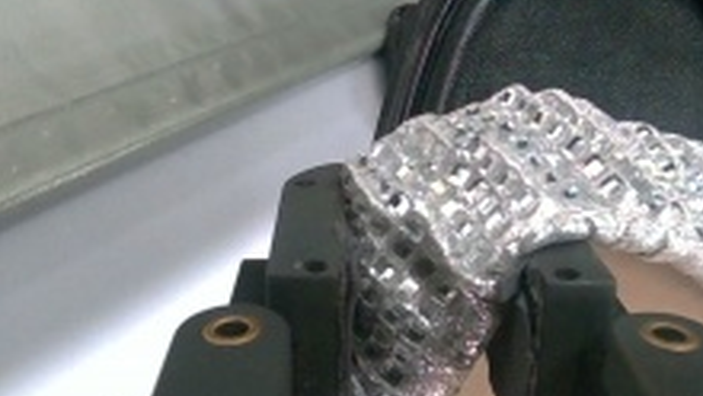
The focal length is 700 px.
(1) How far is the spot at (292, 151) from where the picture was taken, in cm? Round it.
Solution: 31 cm
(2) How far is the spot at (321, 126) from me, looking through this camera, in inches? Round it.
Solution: 13 in
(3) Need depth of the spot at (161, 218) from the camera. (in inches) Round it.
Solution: 10 in
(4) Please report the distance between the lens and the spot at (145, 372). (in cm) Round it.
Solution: 24 cm
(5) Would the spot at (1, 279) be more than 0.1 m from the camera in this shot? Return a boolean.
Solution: True
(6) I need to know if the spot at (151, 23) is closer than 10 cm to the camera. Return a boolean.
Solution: False
